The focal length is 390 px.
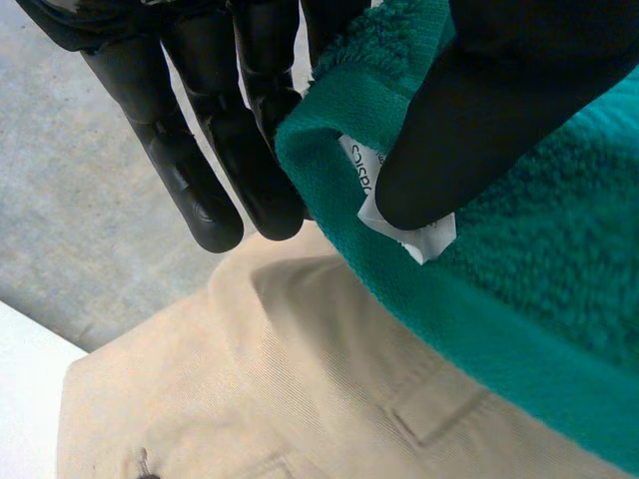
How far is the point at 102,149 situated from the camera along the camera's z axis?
518mm

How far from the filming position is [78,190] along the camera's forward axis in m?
0.52

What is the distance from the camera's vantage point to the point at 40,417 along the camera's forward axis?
416mm

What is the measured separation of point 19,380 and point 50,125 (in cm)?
31.1

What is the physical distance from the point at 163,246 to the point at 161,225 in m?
0.03

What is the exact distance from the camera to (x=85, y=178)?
0.52m

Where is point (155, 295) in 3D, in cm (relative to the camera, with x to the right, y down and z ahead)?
(-24.6, 7.9, 58.3)

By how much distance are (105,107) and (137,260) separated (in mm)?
212

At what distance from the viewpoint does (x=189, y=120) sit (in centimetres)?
53.9

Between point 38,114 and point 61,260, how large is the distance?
19.3 cm

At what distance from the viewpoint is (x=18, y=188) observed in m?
0.50

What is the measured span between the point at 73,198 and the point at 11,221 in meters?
0.08

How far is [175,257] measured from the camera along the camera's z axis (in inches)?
22.73

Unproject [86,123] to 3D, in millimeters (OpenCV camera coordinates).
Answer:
(-305, -156, 506)

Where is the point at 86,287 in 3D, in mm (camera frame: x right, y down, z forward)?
(-333, 64, 554)

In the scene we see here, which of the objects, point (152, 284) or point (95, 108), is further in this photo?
point (152, 284)

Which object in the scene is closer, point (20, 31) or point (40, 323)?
point (20, 31)

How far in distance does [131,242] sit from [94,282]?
0.256 feet

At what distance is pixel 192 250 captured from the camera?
58.2 cm

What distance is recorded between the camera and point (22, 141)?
1.615ft
